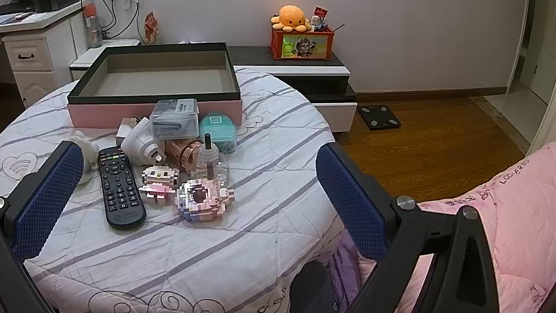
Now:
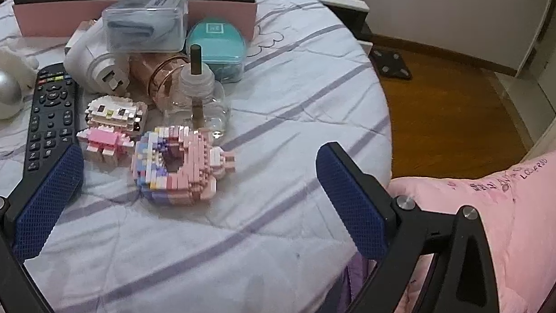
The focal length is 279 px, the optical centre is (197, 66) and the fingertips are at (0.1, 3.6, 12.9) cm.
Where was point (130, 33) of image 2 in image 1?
[166, 128]
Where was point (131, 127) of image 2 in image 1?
[172, 182]
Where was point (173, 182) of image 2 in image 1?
[201, 206]
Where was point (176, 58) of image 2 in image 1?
[195, 141]
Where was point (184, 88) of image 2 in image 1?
[201, 157]
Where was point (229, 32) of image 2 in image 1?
[225, 121]
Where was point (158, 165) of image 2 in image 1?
[191, 199]
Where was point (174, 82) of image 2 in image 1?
[195, 155]
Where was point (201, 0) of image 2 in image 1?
[205, 101]
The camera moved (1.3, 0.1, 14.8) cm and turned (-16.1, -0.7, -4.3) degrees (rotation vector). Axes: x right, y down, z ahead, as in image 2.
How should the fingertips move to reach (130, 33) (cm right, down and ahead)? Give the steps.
Match in image 1: (166, 128)
Lens distortion: small
Corrected for the turn = (166, 128) rotated by (16.1, 0.7, 4.3) degrees = (169, 46)
Disparity in x = 169 - 130 = 39 px
Pixels from centre = 169 - 197 = -28 px
Depth = (focal length * move right - pixels from centre * move ahead) / disparity = (279 * 1.3 - (-28) * 14.8) / 39 = (362.7 - (-414.4)) / 39 = 777.1 / 39 = 19.9 cm
Right of the camera = (x - centre x) * depth / focal length = (130 - 197) * 19.9 / 279 = -4.8 cm
Down from the camera = (y - centre y) * depth / focal length = (33 - 66) * 19.9 / 279 = -2.4 cm
Offset = (right, down, depth) - fingertips = (-4.8, -2.4, 19.9) - (0.1, 3.6, 12.9) = (-4.9, -6.0, 7.0) cm
Would the fingertips close on that exact spot? no
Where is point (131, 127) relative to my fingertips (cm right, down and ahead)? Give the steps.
Match in image 1: (172, 182)
Lens distortion: small
Corrected for the turn = (172, 182) rotated by (16.1, 0.7, 4.3) degrees = (172, 96)
Disparity in x = 172 - 131 = 41 px
Pixels from centre = 172 - 197 = -25 px
Depth = (focal length * move right - pixels from centre * move ahead) / disparity = (279 * 1.3 - (-25) * 14.8) / 41 = (362.7 - (-370)) / 41 = 732.7 / 41 = 17.9 cm
Right of the camera ~ -4.4 cm
Down from the camera ~ 4.1 cm
Offset = (right, down, depth) - fingertips = (-4.4, 4.1, 17.9) - (0.1, 3.6, 12.9) = (-4.5, 0.5, 5.0) cm
Would the fingertips close on that exact spot? no
